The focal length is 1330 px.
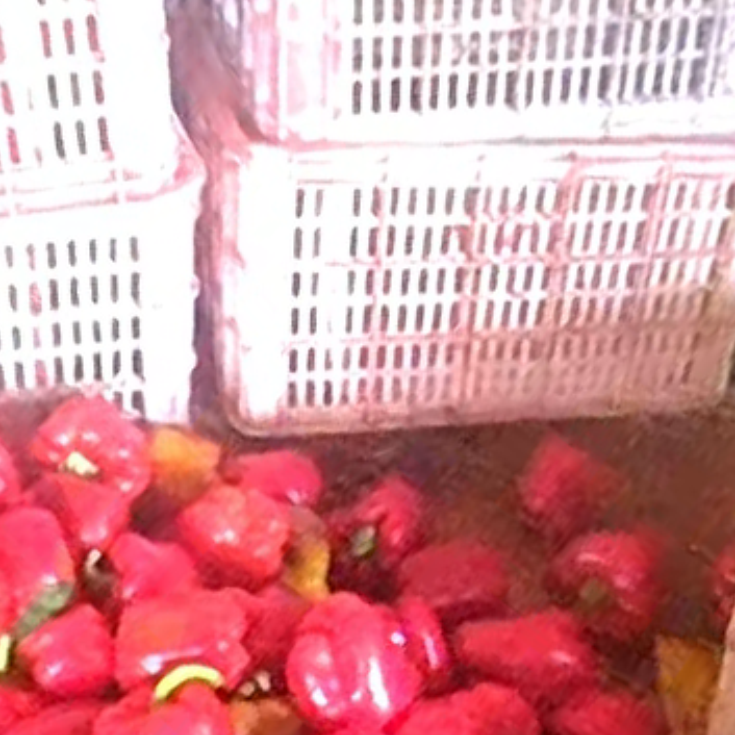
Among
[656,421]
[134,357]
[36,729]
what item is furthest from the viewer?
[656,421]

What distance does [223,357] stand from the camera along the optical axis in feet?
4.085

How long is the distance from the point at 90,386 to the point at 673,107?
57.6 centimetres

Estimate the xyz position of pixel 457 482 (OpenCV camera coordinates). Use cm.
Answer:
(8.8, 11.3, 130.9)

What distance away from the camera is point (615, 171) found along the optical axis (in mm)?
1196

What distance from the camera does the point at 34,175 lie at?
3.302ft

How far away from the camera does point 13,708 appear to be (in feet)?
2.915

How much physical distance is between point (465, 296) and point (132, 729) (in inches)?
22.77

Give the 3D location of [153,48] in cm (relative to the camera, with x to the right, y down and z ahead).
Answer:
(-16.3, -24.2, 100.6)

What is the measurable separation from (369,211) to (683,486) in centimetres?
46.1

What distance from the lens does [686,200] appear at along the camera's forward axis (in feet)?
4.037

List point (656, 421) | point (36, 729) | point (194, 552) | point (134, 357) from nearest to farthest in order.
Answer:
point (36, 729)
point (194, 552)
point (134, 357)
point (656, 421)

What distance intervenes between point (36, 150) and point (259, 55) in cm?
24.3

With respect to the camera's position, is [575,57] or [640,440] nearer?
[575,57]

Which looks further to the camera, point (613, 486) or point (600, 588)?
point (613, 486)

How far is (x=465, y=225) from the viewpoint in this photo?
119.7cm

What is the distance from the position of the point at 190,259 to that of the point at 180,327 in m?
0.073

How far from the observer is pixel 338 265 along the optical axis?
1195mm

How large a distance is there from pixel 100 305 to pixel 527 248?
0.390m

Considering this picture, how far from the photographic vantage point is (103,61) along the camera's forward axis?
3.196ft

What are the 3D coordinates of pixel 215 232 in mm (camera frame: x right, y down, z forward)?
(-134, -120, 1170)

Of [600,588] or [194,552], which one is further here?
[600,588]

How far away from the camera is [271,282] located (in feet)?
3.937
